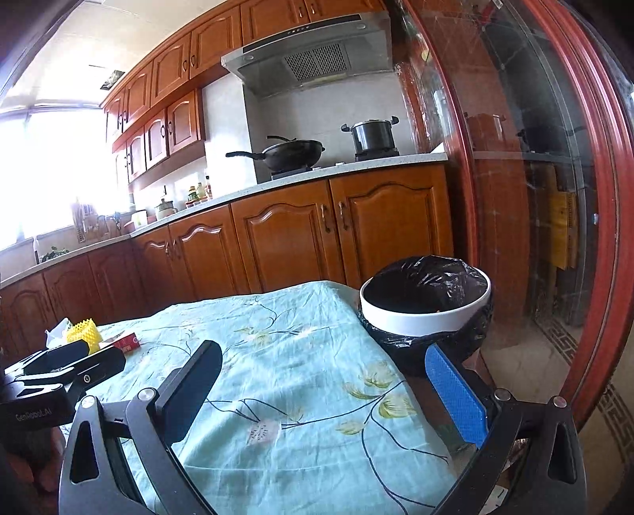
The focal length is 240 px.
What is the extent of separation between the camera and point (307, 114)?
1311 millimetres

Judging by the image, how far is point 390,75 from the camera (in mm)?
1110

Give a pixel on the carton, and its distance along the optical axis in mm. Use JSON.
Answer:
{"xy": [127, 342], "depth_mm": 337}

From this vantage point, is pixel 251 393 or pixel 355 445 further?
pixel 251 393

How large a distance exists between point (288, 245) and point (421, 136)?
0.966 m

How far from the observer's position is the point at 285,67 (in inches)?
40.90

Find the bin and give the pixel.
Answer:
[426,309]

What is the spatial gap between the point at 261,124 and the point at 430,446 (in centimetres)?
166.1

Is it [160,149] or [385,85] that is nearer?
[385,85]

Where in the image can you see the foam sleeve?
[84,335]

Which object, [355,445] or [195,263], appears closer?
[355,445]

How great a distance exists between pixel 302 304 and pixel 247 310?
11.4cm

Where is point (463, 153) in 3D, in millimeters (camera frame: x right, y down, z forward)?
(465, -391, 634)

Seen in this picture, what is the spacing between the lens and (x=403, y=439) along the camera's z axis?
0.140 m

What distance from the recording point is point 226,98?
113.6cm

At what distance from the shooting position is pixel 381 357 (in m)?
0.246

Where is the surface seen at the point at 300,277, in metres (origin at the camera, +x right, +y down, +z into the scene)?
(-0.092, 0.021, 1.036)

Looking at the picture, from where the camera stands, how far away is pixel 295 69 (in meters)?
1.078

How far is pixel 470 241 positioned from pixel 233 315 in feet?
2.629

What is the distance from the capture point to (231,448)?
14.9 cm
